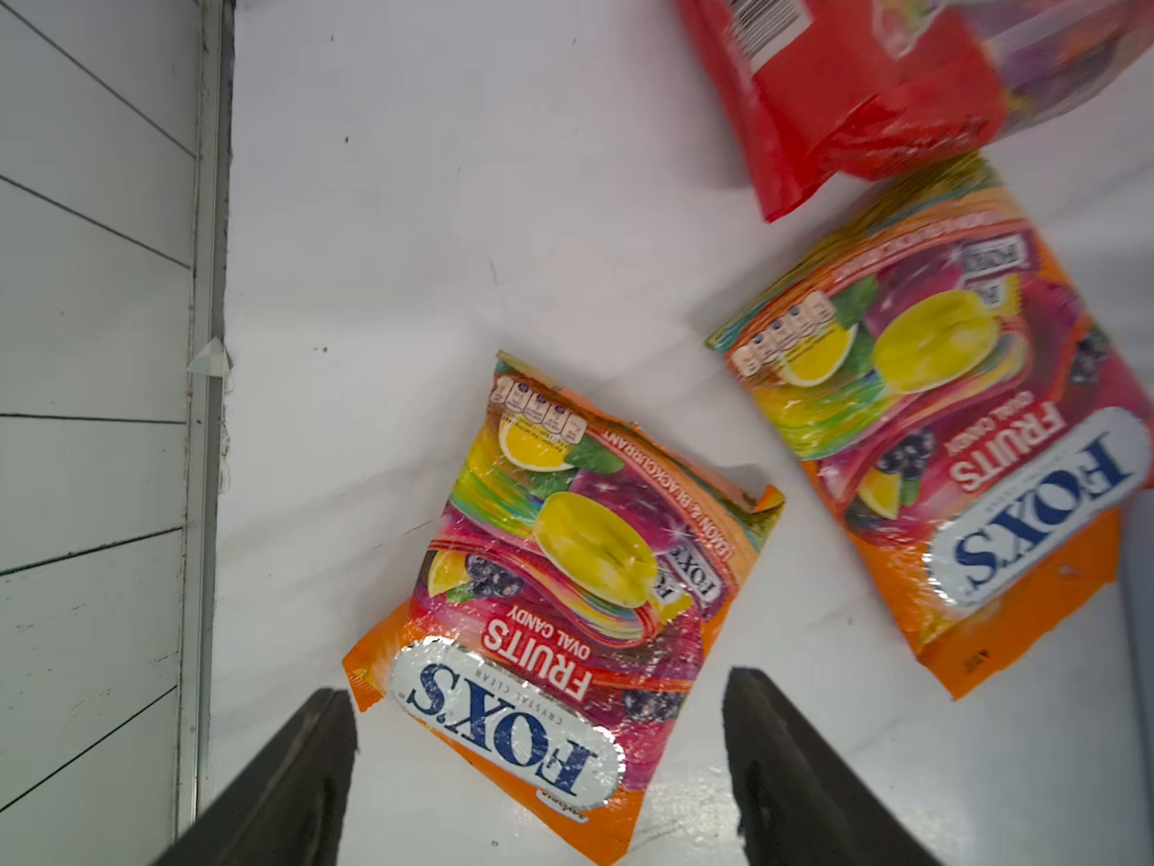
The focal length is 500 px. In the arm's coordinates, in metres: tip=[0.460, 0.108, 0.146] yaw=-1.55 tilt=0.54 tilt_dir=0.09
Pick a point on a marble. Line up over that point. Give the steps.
Marble: at (428, 205)
Where the gripper would land: (514, 576)
Offset right in the picture ≈ -0.041 m
Offset up in the picture ≈ 0.154 m
Picture right, in the arm's axes = (cos(yaw), sin(yaw)) = (cos(-1.55), sin(-1.55)) = (0.021, -1.000)
Picture up, in the arm's axes = (-sin(yaw), cos(yaw)) = (1.000, 0.021)
Move = offset right × picture right + offset up × picture up = -0.041 × (0.021, -1.000) + 0.154 × (1.000, 0.021) = (0.153, 0.044) m
New position = tip + move = (0.460, 0.108) + (0.153, 0.044) = (0.613, 0.152) m
Length of the move = √(0.153² + 0.044²) = 0.159 m
Lined up before moving (within 0.02 m)? 0.159 ≥ 0.02, so no
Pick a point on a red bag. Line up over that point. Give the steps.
Red bag: at (853, 73)
Where the gripper would land: (514, 576)
Offset right in the picture ≈ 0.112 m
Offset up in the picture ≈ 0.164 m
Picture right, in the arm's axes = (cos(yaw), sin(yaw)) = (cos(-1.55), sin(-1.55)) = (0.021, -1.000)
Picture up, in the arm's axes = (-sin(yaw), cos(yaw)) = (1.000, 0.021)
Move = offset right × picture right + offset up × picture up = 0.112 × (0.021, -1.000) + 0.164 × (1.000, 0.021) = (0.166, -0.109) m
New position = tip + move = (0.460, 0.108) + (0.166, -0.109) = (0.626, -0.001) m
Length of the move = √(0.166² + (-0.109)²) = 0.199 m
Lined up before moving (within 0.02 m)? 0.199 ≥ 0.02, so no
